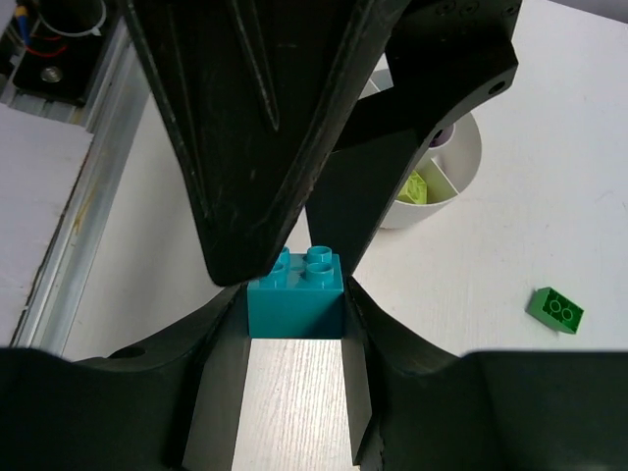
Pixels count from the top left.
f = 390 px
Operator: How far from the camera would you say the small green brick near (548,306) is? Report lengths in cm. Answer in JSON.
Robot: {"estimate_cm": 42.3}
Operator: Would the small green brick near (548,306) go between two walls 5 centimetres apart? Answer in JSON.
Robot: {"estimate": true}
